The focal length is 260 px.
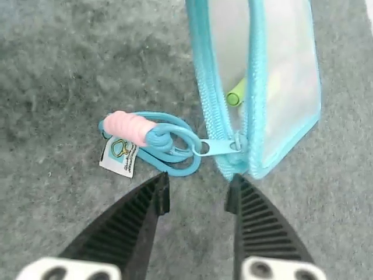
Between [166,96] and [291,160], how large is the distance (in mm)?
166

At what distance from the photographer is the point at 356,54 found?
0.402 m

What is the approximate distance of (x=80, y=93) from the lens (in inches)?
7.59

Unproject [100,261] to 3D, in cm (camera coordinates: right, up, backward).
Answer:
(-2.9, -3.8, -8.2)

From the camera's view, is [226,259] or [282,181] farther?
[282,181]

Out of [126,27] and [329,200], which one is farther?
[329,200]

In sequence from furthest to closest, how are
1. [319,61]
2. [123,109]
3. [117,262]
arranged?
[319,61], [123,109], [117,262]

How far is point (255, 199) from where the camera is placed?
11.0 cm

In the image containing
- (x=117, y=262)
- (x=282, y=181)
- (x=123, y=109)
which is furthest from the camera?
(x=282, y=181)

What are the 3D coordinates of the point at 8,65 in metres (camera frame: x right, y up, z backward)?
(-0.122, 0.050, -0.175)

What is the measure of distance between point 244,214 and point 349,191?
31.6 centimetres

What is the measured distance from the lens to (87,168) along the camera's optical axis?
18.7cm

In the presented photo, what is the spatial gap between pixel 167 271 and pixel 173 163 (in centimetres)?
8.3

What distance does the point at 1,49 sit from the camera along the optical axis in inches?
6.86

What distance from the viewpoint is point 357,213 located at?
35.2cm

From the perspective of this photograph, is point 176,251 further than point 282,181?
No

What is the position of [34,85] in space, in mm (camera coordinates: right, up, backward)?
(-108, 37, -180)

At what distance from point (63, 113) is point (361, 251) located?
1.269ft

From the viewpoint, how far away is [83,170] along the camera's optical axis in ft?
0.611

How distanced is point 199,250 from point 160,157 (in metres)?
0.083

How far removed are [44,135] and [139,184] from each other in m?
0.074

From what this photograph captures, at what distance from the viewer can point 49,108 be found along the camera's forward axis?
183 millimetres

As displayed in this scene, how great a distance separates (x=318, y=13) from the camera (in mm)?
368
